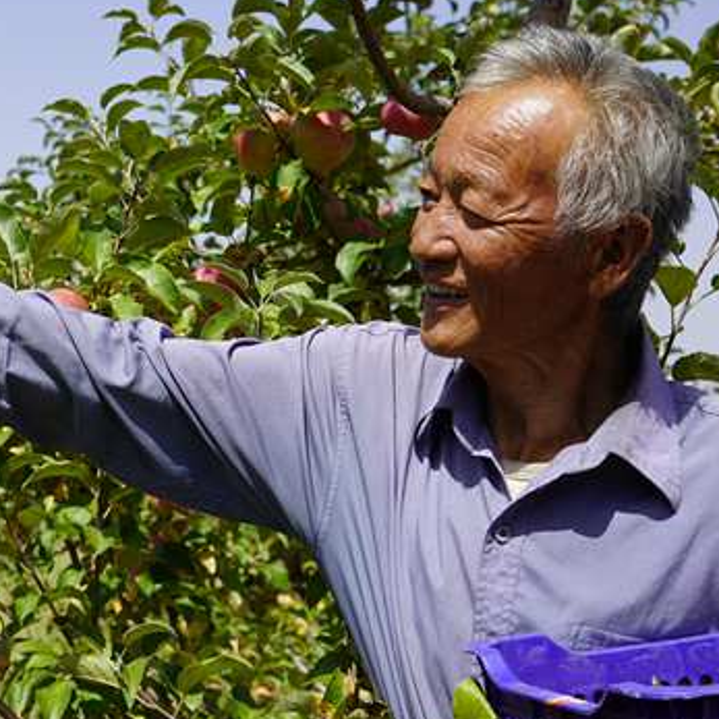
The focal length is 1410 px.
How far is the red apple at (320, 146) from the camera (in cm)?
216.0
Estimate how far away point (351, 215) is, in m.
2.31
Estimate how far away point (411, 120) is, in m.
2.15
